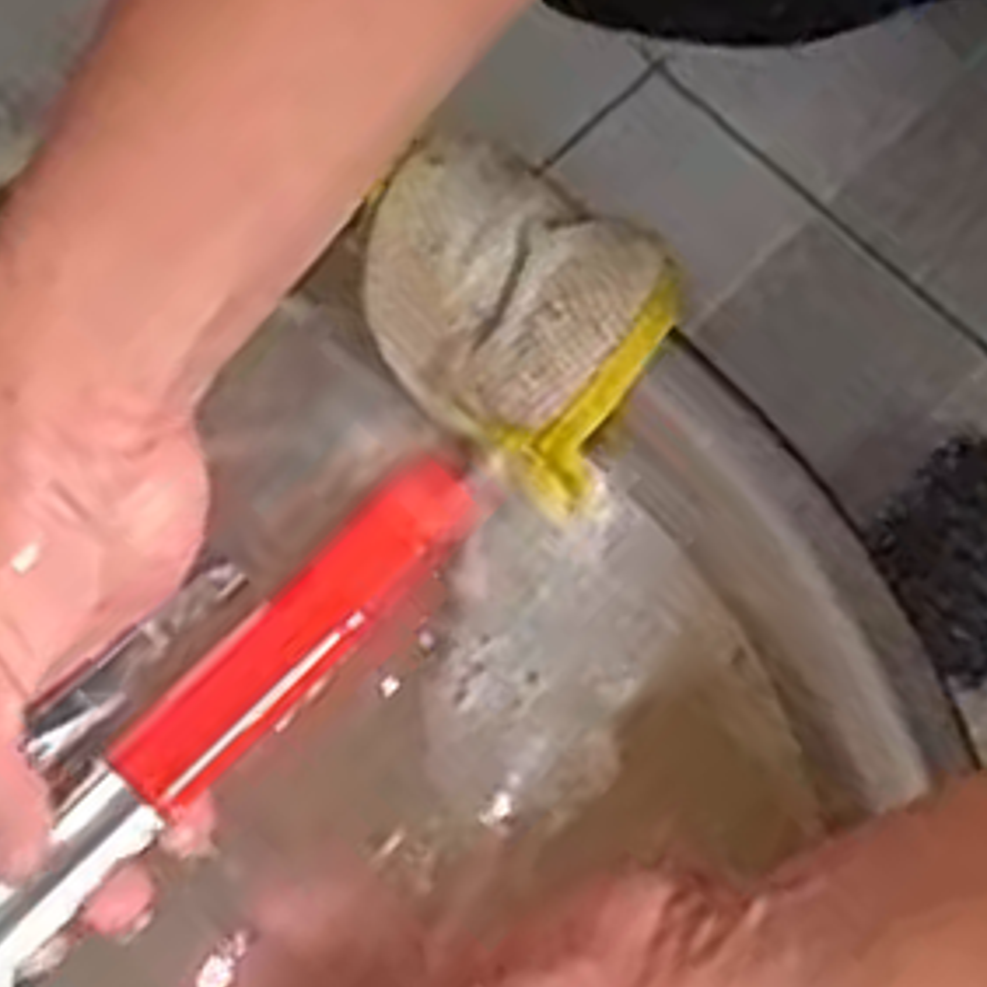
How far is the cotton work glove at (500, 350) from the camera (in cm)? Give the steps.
Edges: (367, 207), (650, 369)
True size ≈ 8.2 cm
Apparent size = √((650 − 367)² + (369 − 207)²) = 326 px
Focal length ≈ 2070 px
Depth = focal length × true size ÷ apparent size = 2070 × 8.2 ÷ 326 = 52.1 cm
